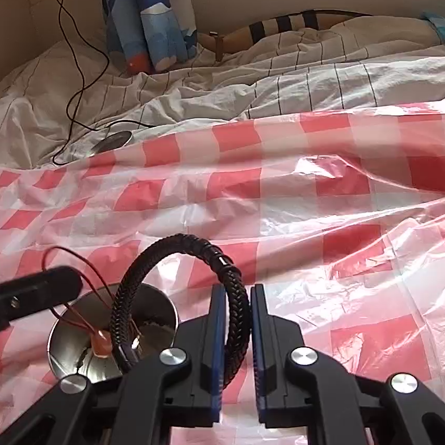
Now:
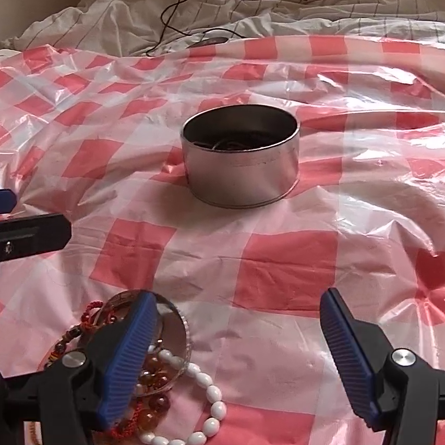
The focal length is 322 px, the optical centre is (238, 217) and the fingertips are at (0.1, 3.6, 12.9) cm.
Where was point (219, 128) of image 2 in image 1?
[103, 303]
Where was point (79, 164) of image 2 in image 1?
out of view
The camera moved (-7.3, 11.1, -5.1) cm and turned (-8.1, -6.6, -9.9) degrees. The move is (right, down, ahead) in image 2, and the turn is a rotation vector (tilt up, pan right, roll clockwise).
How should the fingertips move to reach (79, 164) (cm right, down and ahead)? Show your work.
Match in image 1: out of view, so can't triangulate
Depth by eye ≈ 31.1 cm
Right of the camera ≈ -17.0 cm
Down from the camera ≈ -5.7 cm
From the fingertips = (right, down, depth) − fingertips = (-17.0, -5.7, 31.1) − (0.1, 3.6, 12.9) = (-17.1, -9.3, 18.2) cm
Is that point where the fingertips would close? no
